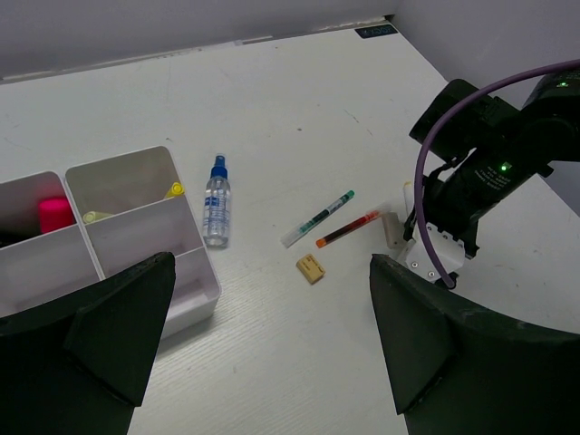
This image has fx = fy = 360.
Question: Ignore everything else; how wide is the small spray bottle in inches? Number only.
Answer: 1.3

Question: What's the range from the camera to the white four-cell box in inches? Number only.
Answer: 14.5

